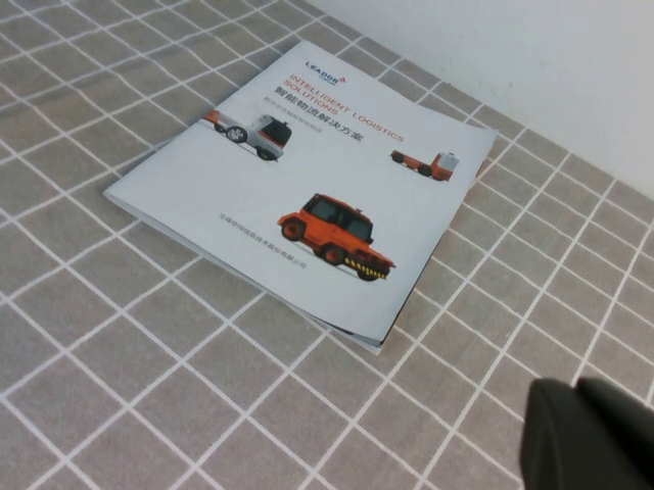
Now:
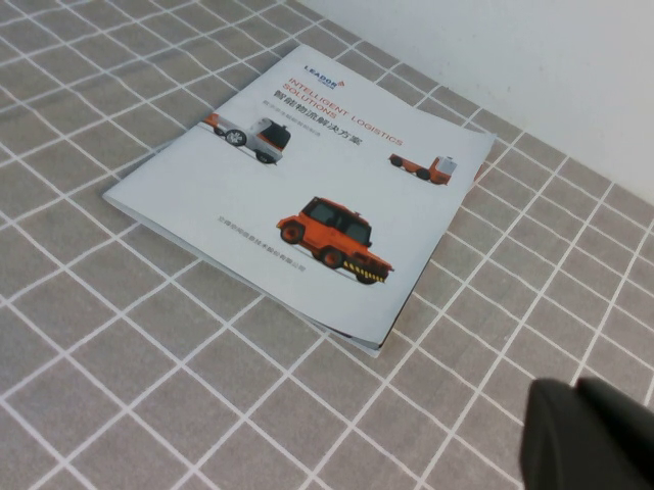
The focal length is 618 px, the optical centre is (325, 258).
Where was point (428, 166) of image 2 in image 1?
[430, 163]
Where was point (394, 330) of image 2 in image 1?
[396, 327]
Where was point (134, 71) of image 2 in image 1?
[134, 68]
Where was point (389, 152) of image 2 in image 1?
[391, 148]
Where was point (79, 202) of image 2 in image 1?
[79, 199]
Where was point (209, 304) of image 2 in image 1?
[210, 302]
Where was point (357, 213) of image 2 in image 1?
[358, 210]
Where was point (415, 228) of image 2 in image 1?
[416, 224]
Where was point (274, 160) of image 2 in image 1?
[275, 157]
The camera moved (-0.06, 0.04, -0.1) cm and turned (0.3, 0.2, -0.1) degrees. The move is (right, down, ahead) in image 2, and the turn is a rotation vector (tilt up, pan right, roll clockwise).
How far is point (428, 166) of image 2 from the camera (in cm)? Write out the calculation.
In image 1: (430, 163)
Lens distortion: small
Without the rotation = (430, 163) rotated by (-0.3, -0.2, 0.1) degrees = (428, 167)
Shift in y = 167 - 166 = 1 px, too small to triangulate
Depth: about 54.2 cm
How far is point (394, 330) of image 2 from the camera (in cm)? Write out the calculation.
In image 1: (396, 327)
Lens distortion: small
Without the rotation = (396, 327) rotated by (-0.3, -0.2, 0.1) degrees = (394, 330)
Shift in x = 394 - 394 = 0 px, too small to triangulate
Depth: about 41.7 cm
